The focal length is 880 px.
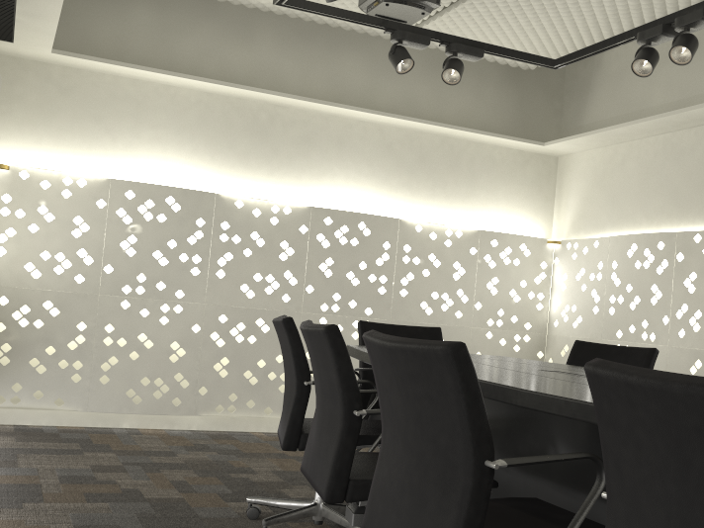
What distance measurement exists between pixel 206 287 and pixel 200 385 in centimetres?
57

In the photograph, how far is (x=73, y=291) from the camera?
485cm

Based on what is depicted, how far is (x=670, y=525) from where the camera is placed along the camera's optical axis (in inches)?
46.0

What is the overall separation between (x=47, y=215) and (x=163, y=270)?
70cm

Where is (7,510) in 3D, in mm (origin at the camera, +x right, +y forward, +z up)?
(-1189, 3044, -852)

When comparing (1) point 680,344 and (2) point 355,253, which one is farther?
(2) point 355,253

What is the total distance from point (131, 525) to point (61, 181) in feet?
8.09

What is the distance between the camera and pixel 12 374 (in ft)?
15.6

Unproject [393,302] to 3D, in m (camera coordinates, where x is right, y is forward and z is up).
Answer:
(0.26, 5.58, -0.24)

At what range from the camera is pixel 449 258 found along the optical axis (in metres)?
5.75

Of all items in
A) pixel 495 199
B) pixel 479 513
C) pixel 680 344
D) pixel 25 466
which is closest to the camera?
pixel 479 513

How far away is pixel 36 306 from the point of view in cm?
478

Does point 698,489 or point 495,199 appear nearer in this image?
point 698,489

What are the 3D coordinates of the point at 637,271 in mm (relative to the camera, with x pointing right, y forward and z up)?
(1709, 5207, -44)

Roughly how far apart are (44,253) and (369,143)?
2.10m

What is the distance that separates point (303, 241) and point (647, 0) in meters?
2.35

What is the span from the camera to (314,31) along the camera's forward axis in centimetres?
556

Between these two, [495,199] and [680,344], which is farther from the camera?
[495,199]

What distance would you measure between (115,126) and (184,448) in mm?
1894

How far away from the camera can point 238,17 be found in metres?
5.38

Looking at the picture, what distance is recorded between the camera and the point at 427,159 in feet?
19.2

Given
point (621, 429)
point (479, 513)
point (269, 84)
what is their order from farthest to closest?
1. point (269, 84)
2. point (479, 513)
3. point (621, 429)

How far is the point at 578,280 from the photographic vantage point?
18.8 feet
